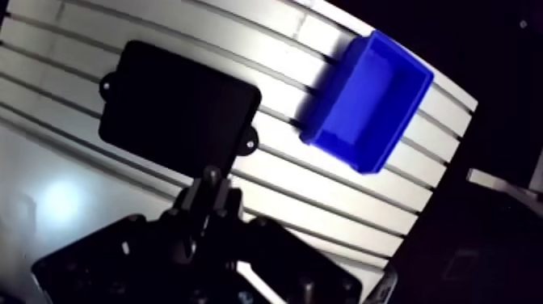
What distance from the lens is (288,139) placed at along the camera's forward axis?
43.7 centimetres

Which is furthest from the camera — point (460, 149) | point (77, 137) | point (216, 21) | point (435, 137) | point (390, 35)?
point (460, 149)

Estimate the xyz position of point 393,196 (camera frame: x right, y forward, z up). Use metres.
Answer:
(0.207, 0.479, -0.060)

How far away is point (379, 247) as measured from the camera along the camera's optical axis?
513mm

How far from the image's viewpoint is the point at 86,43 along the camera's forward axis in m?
0.368

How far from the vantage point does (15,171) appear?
40.4cm

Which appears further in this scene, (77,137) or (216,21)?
(77,137)

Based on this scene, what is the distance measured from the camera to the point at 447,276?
1.773 m

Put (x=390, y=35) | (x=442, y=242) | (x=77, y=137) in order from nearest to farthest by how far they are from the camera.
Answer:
1. (x=77, y=137)
2. (x=390, y=35)
3. (x=442, y=242)

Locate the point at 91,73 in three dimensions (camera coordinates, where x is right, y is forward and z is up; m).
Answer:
(-0.254, 0.381, 0.126)

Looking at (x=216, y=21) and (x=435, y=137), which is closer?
(x=216, y=21)

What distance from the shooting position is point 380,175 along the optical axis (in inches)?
18.28

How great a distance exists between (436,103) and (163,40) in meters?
0.417

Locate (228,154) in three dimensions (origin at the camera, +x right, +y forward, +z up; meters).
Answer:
(-0.056, 0.429, 0.009)

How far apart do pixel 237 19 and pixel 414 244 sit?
1693 mm

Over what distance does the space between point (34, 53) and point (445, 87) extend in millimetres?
657

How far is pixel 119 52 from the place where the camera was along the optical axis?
381mm

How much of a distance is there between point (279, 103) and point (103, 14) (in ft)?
0.933

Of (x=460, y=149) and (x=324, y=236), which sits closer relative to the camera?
(x=324, y=236)

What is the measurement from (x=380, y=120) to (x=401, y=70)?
3.16 inches

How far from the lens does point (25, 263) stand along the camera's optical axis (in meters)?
0.459

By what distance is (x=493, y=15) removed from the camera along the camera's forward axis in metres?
1.205

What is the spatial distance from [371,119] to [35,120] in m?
0.530
